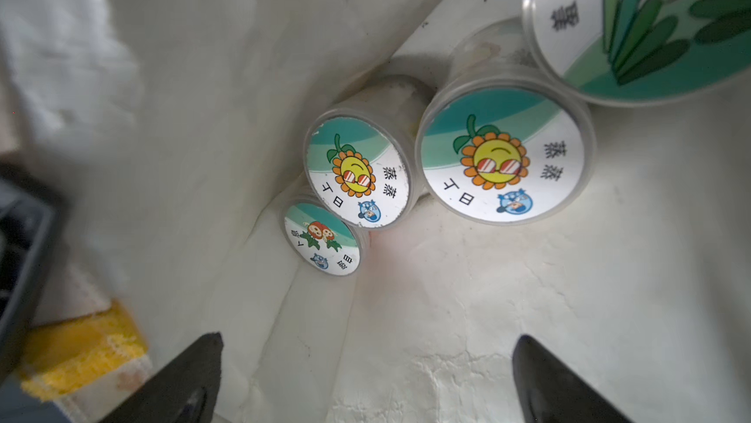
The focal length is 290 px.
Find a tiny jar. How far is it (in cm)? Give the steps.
Position in the image: (322, 246)
Opposite edges: (285, 212), (358, 266)
Span in the image = sqrt((358 - 285)^2 + (266 - 212)^2) = 91 px
Actual span ≈ 7.5 cm
Depth = focal length * actual span / span in the image = 290 * 7.5 / 91 = 23.9 cm
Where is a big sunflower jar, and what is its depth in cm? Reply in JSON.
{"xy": [505, 159], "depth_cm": 14.6}
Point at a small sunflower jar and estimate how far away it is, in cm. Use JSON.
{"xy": [357, 174], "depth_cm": 18.8}
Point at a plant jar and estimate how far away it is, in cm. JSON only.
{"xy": [670, 8], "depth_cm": 9.6}
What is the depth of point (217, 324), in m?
0.19
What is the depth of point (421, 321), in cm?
22.8
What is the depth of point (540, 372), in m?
0.08
